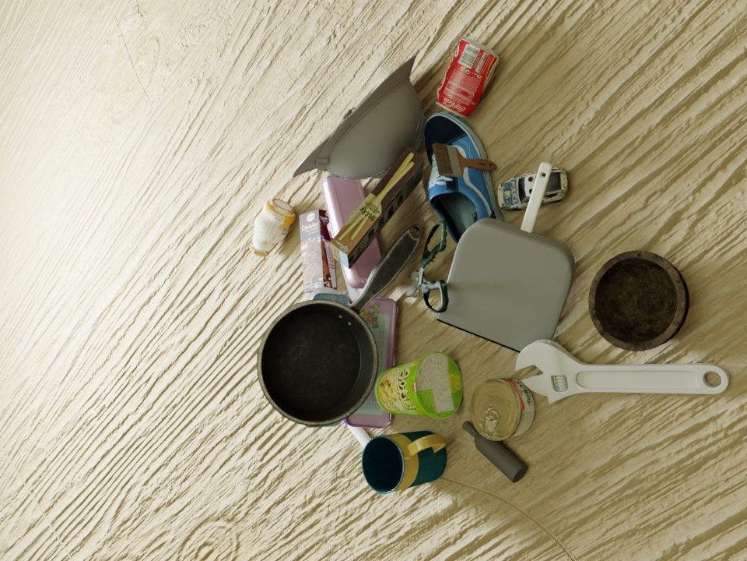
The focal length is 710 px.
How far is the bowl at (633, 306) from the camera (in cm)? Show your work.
Edge pixels: (588, 300), (689, 300)
True size ≈ 12.4 cm
Size in pixels = 689 - 588 = 101 px
Depth = focal length × true size / size in pixels = 710 × 12.4 / 101 = 87.2 cm
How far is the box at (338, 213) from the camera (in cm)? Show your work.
Edge pixels: (327, 175), (360, 294)
True size ≈ 20.7 cm
Size in pixels = √((360 - 327)² + (294 - 175)²) = 123 px
Depth = focal length × true size / size in pixels = 710 × 20.7 / 123 = 119.5 cm
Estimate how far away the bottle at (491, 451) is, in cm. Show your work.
Edge pixels: (464, 421), (523, 476)
True size ≈ 11.4 cm
Size in pixels = √((523 - 464)² + (476 - 421)²) = 81 px
Depth = focal length × true size / size in pixels = 710 × 11.4 / 81 = 99.9 cm
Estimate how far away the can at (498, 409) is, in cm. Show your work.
Edge pixels: (469, 409), (534, 409)
True size ≈ 9.2 cm
Size in pixels = 534 - 469 = 65 px
Depth = focal length × true size / size in pixels = 710 × 9.2 / 65 = 100.5 cm
